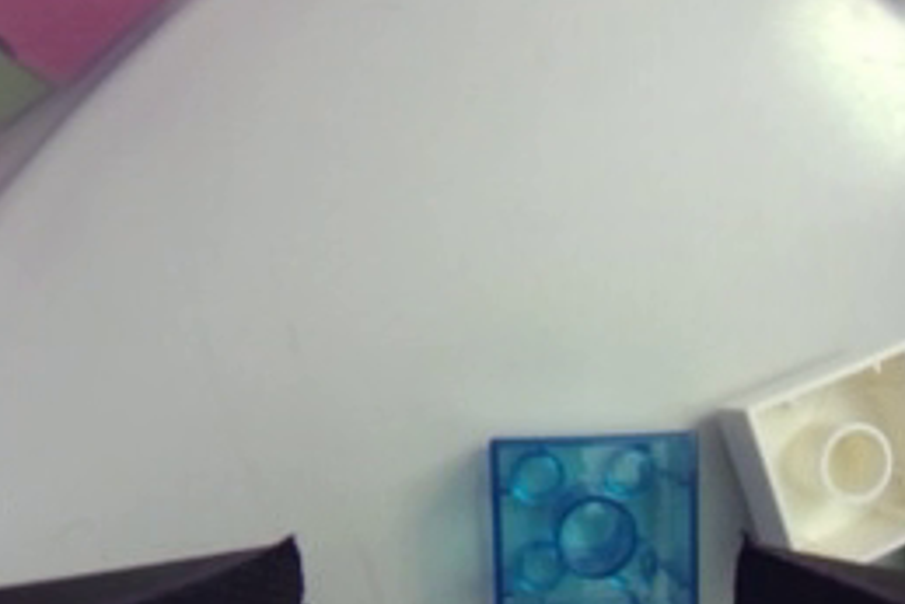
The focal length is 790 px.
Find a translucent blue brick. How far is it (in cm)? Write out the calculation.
Position in the image: (592, 490)
Edges: (494, 541), (693, 533)
Size in the image = √((693 − 494)² + (541 − 533)²) = 199 px
True size ≈ 3.1 cm
Depth = focal length × true size ÷ size in the image = 790 × 3.1 ÷ 199 = 12.3 cm
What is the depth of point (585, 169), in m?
0.143
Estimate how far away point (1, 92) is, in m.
0.120
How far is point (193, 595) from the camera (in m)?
0.078
